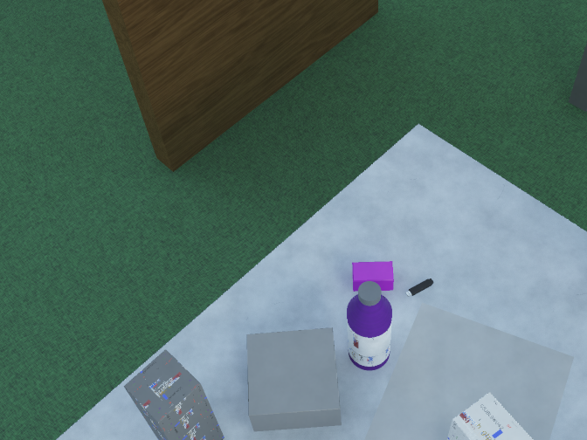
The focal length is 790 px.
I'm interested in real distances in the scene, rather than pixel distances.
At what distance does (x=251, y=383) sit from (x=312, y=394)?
0.087 meters

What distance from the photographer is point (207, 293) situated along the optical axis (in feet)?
6.598

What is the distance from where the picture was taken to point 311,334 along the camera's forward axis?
1137mm

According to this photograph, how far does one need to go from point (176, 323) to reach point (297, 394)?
0.932m

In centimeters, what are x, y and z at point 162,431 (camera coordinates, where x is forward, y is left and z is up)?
(96.7, 16.2, -26.2)

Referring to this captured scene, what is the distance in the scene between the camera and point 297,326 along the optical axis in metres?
1.219

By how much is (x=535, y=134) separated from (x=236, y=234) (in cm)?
88.5

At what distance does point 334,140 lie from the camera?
226.7cm

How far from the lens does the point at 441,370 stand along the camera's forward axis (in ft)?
3.807

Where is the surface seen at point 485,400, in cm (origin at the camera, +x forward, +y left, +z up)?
(93.2, -22.6, -21.2)

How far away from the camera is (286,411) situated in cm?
107.4

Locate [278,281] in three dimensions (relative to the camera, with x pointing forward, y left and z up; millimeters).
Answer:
(1266, 25, -99)

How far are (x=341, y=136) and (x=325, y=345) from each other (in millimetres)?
1225

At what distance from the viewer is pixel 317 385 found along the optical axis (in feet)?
3.584

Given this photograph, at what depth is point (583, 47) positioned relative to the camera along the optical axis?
2397 mm

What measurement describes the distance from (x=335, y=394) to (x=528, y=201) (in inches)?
19.23

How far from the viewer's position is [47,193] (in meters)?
2.237
